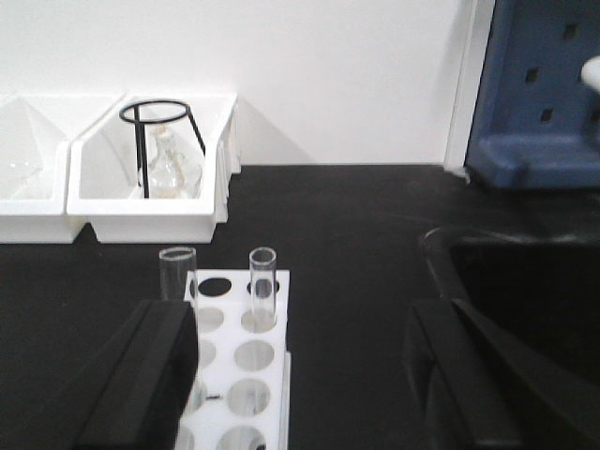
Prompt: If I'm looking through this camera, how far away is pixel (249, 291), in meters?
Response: 0.328 meters

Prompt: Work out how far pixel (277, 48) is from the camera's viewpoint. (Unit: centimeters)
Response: 63.9 centimeters

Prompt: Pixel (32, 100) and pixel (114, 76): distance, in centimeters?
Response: 12.4 centimeters

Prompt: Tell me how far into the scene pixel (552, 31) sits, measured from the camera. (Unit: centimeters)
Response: 59.8 centimeters

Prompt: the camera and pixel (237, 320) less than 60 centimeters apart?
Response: Yes

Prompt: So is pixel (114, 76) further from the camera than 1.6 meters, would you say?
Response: No

